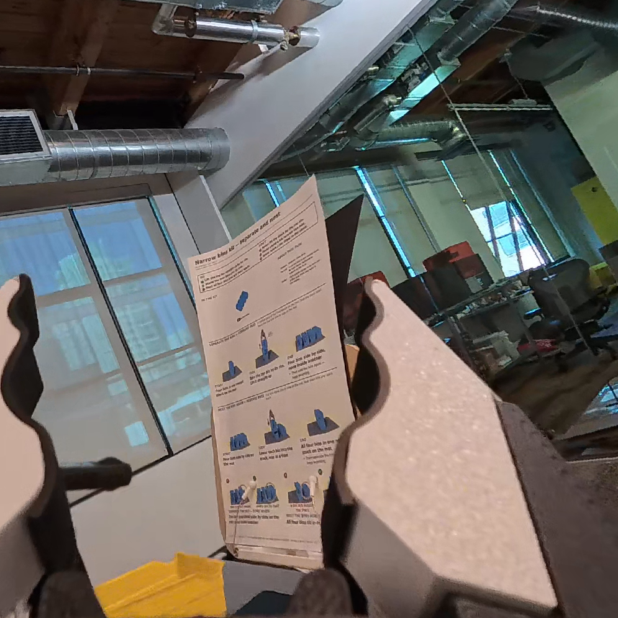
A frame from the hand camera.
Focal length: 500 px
Query: the depth at the surface at 262,197 (inches)? Digits only.
Result: 197.1
Query: Along the viewing direction, how far away is the surface at 451,377 (inches)? Digits only.
Result: 3.9
Query: Length of the straight line joining the surface at 484,347 and the surface at 302,590 (inches)? Digits only.
Result: 212.6
Query: What's the z-distance of the surface at 508,515 from the camera (inches)? Digits only.
Result: 3.0
